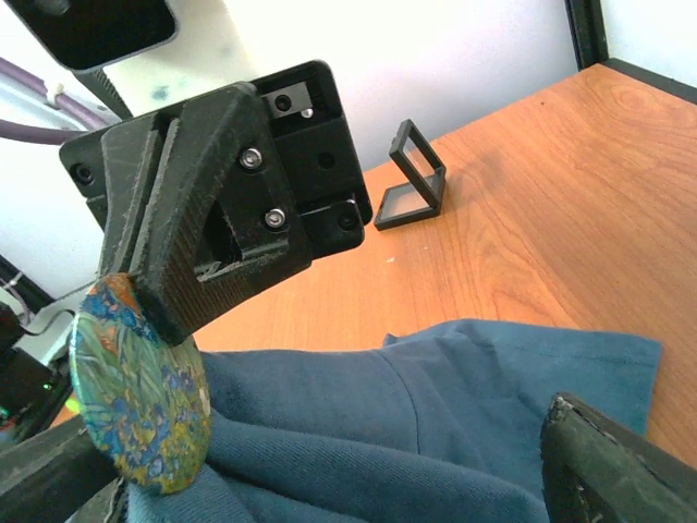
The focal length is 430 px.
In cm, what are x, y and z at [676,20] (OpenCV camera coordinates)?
(30.5, -22.2, 39.2)

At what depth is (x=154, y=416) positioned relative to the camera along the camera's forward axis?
0.253 feet

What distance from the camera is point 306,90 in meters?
0.15

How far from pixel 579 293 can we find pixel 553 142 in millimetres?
207

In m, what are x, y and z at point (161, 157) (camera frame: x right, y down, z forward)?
(-0.051, -0.028, 0.116)

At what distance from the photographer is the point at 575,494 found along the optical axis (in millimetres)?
81

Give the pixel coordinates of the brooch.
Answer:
(139, 394)

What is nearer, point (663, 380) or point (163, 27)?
point (163, 27)

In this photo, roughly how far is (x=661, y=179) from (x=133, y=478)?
0.37m

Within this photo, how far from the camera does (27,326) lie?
2.523ft

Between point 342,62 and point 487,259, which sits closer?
point 487,259

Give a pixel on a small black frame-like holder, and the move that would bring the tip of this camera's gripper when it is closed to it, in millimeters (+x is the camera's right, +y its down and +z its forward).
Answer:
(412, 180), offset (58, -106, 299)

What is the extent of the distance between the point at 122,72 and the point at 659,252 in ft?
0.99

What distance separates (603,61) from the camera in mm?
536

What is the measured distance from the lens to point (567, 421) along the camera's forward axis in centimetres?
8.4

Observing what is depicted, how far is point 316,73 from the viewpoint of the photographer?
14.7 cm

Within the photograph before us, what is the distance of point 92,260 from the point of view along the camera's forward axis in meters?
0.77

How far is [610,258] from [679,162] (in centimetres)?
10.8

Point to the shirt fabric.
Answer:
[414,436]

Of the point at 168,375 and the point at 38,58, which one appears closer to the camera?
the point at 168,375
